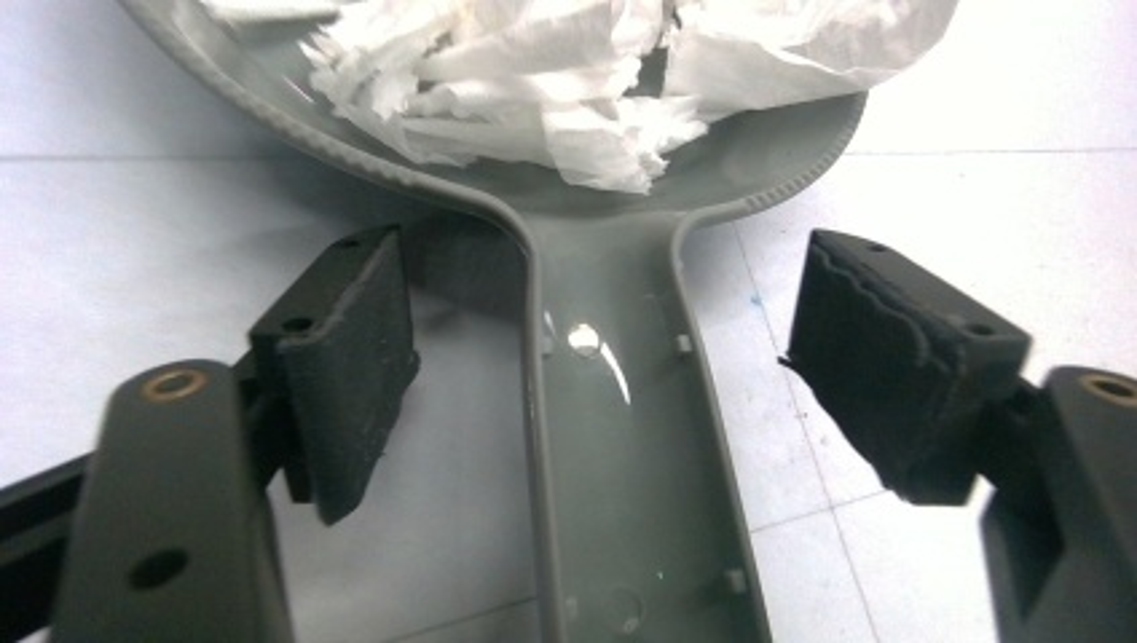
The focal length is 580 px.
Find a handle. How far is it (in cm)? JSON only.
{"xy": [650, 580], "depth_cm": 7.7}
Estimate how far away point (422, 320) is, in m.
0.116
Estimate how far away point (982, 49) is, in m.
0.216
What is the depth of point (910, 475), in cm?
7.7
